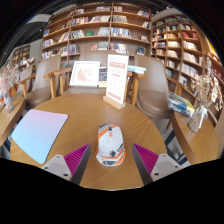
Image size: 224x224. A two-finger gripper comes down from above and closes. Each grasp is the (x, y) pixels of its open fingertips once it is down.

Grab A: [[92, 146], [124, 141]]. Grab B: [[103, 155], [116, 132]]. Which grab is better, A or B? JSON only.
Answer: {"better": "A", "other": "too_narrow"}

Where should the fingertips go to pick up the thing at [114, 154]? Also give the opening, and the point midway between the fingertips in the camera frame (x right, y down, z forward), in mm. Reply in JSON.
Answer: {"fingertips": [[92, 145], [125, 142]], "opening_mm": 87, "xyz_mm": [-6, 83, 213]}

